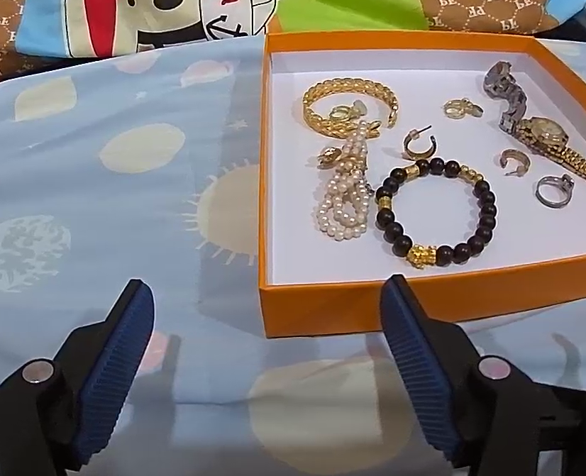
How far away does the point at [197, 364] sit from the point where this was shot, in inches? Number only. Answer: 6
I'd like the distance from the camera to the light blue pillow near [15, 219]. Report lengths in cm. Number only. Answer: 20
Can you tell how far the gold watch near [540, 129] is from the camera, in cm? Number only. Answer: 22
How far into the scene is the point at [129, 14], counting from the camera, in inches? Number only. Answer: 14
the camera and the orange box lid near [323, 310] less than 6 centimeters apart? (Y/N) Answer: N
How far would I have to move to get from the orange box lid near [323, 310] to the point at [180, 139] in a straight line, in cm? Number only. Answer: 14
